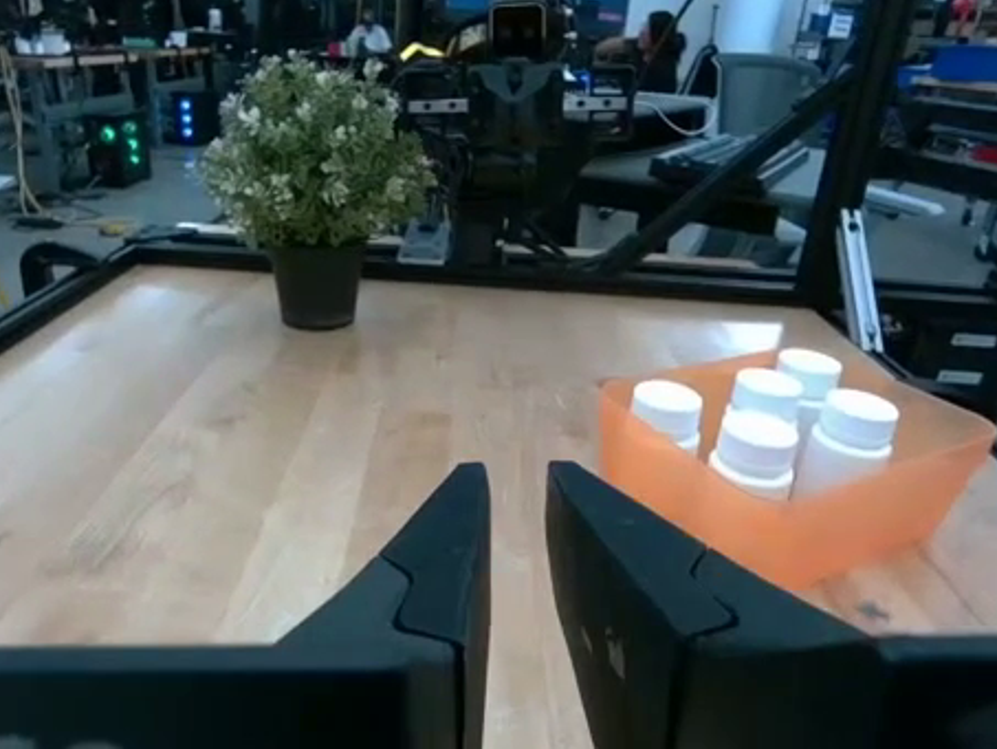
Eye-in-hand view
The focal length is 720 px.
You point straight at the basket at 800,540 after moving 5.9 in to the right and 5.1 in down.
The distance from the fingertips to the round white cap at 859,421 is 12.6 in.
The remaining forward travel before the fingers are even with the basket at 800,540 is 7.0 in.
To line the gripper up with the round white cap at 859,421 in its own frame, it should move 7.8 in to the right and 3.8 in down.
